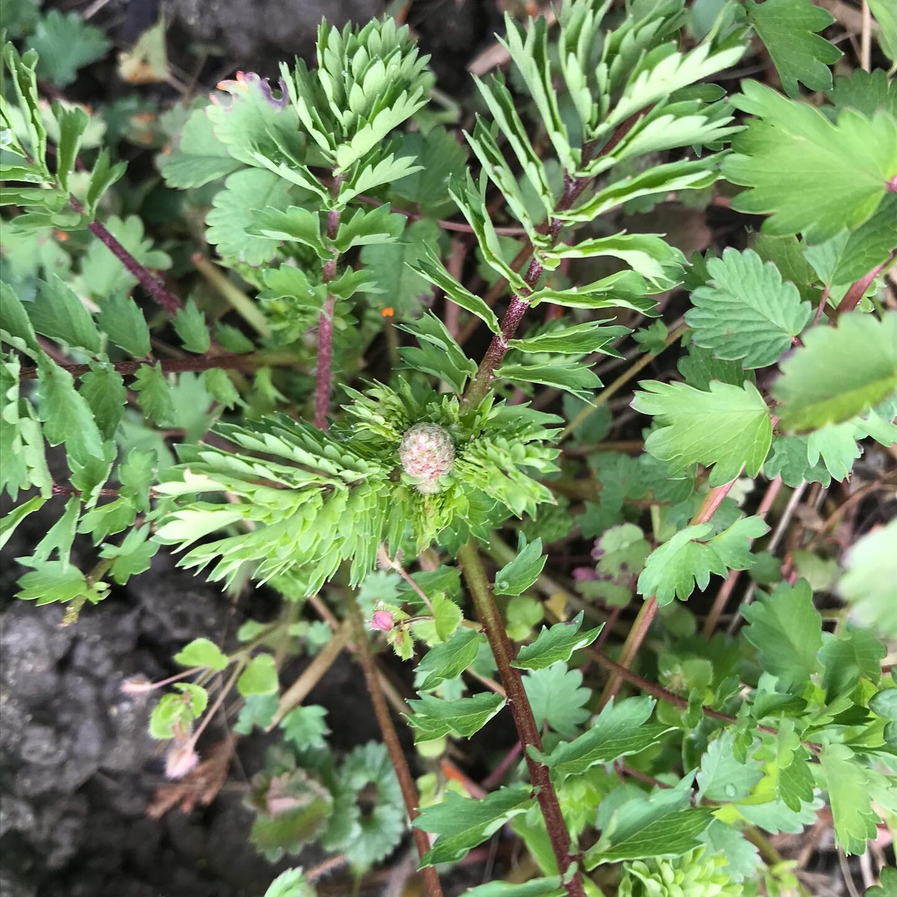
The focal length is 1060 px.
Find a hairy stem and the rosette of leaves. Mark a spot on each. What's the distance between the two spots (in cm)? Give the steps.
Hairy stem: at (534, 273), depth ≈ 17.5 cm
Rosette of leaves: at (350, 483), depth ≈ 17.9 cm
Offset in the image plane ≈ 4.7 cm
Depth offset = 17.9 − 17.5 = 0.4 cm
Distance = √(offset in the image plane² + depth offset²) = √(4.7² + 0.4²) = 4.7 cm
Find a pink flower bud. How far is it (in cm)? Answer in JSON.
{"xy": [427, 455], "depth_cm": 17.9}
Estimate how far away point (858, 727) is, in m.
0.193
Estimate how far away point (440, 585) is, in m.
0.201
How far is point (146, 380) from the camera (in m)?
0.208
